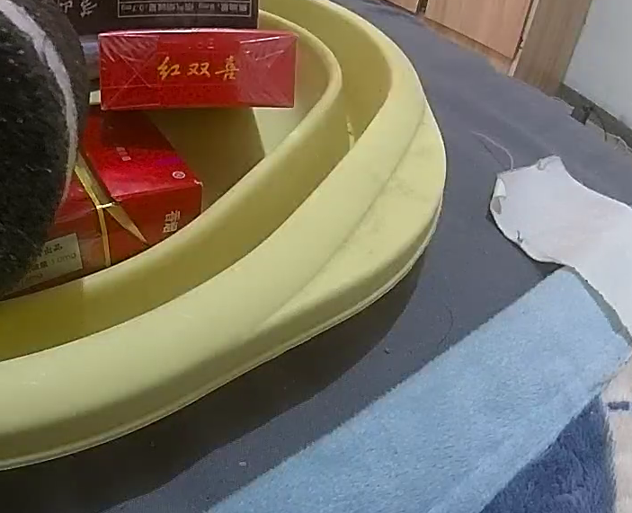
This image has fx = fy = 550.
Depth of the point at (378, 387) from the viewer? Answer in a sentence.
In camera coordinates, the point at (378, 387) has a depth of 5.1 in.
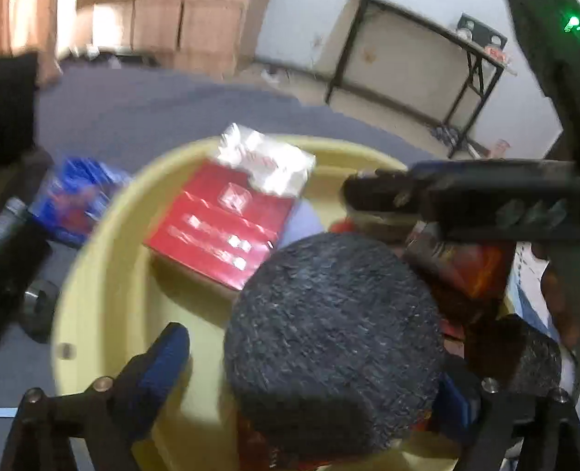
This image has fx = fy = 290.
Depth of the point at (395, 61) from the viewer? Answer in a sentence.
In camera coordinates, the point at (395, 61) has a depth of 65.4 in.
